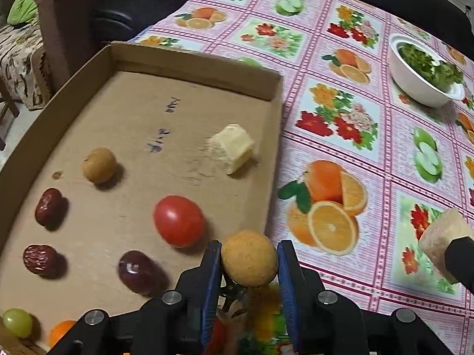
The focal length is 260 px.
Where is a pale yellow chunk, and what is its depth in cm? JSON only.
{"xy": [232, 146], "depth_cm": 19.9}
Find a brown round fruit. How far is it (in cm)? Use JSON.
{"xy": [98, 167], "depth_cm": 17.3}
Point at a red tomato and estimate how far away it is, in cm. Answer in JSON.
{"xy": [178, 217], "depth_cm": 15.7}
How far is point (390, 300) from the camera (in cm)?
17.4
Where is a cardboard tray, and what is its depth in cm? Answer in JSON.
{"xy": [150, 105], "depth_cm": 24.3}
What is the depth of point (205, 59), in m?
0.247
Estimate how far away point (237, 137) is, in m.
0.203
